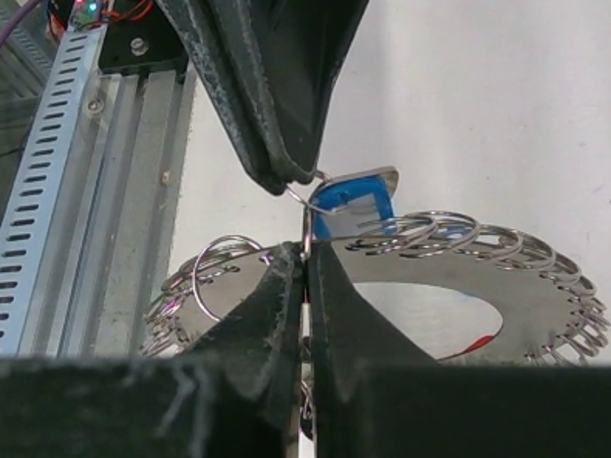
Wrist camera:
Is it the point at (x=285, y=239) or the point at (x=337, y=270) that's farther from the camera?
the point at (x=285, y=239)
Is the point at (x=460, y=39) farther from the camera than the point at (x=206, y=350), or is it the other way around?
the point at (x=460, y=39)
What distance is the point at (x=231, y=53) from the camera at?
132 mm
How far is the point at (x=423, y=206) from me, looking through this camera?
345 mm
